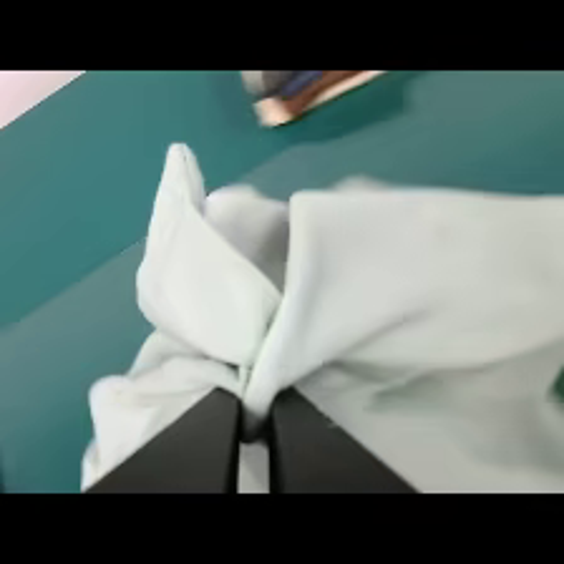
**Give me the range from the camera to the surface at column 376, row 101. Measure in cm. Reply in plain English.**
Looks like 57.5 cm.

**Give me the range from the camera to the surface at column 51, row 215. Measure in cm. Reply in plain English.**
Looks like 66.4 cm.

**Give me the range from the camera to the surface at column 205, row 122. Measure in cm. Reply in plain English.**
Looks like 63.8 cm.

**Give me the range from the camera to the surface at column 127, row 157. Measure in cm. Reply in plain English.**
Looks like 65.6 cm.

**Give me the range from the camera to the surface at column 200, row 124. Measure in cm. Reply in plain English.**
Looks like 63.9 cm.

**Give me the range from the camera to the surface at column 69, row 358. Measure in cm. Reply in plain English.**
Looks like 58.8 cm.

